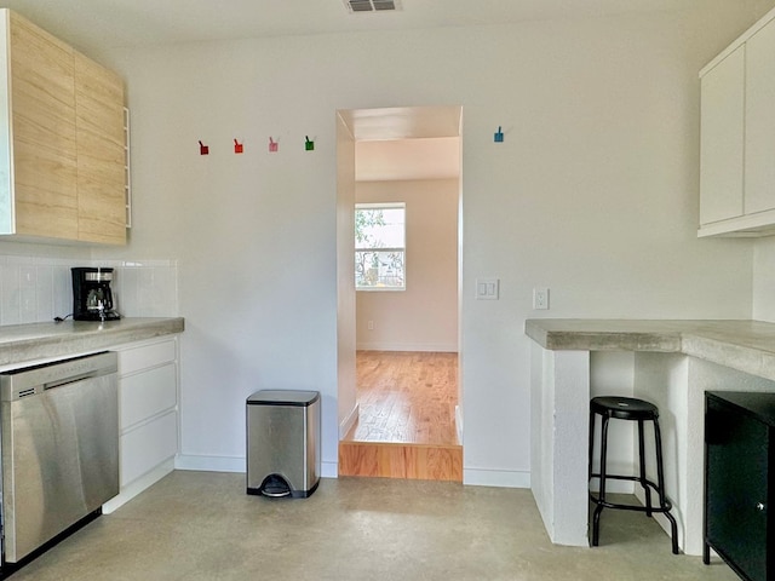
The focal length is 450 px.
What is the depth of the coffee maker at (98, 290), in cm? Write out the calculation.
Opposite edges: (95, 267), (95, 321)
Real span ≈ 32.0 cm
Span in pixels = 321 - 267 = 54 px
Depth = focal length × real span / span in pixels = 450 × 32.0 / 54 = 266.7 cm
